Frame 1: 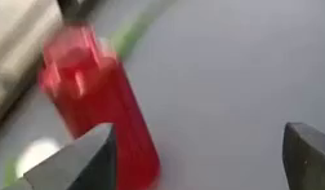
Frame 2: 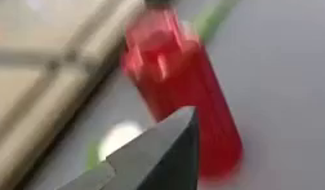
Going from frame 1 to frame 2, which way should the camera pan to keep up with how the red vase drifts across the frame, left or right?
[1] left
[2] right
[2]

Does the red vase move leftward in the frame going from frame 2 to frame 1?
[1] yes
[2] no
[1]

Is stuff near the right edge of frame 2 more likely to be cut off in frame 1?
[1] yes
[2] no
[2]

